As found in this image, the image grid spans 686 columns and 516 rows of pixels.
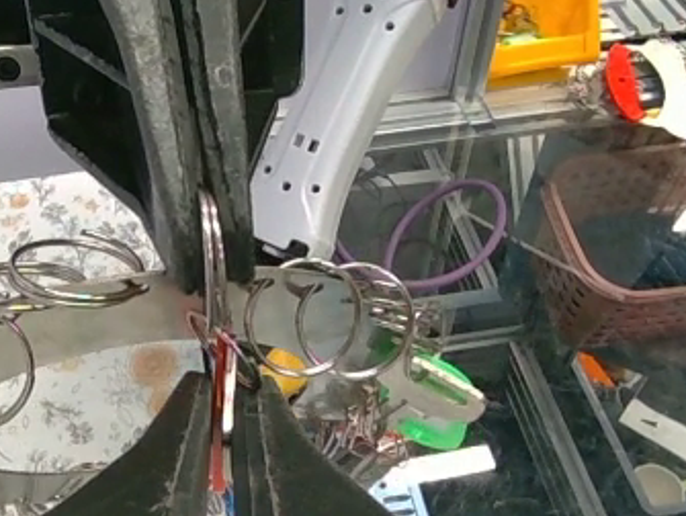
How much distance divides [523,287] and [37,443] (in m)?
0.408

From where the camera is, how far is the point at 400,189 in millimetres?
759

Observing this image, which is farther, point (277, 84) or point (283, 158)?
point (283, 158)

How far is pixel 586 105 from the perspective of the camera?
847 mm

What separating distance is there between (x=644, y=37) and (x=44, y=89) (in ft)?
2.863

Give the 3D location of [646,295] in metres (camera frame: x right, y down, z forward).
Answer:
(0.240, 0.031, 0.671)

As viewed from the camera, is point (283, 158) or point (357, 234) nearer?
point (283, 158)

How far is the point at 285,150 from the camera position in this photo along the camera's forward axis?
0.501 metres

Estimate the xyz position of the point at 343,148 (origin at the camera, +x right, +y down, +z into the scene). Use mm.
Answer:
(-1, -66, 493)

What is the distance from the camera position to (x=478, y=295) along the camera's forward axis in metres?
0.677

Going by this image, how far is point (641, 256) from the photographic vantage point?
2.351 ft

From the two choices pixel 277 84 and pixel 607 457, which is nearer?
pixel 277 84

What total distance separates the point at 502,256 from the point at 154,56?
2.005 feet

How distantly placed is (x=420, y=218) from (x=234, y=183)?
62.3 cm

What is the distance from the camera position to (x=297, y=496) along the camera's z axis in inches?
3.41

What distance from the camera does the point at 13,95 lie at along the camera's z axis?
2.387ft

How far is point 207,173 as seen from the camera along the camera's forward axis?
4.71 inches
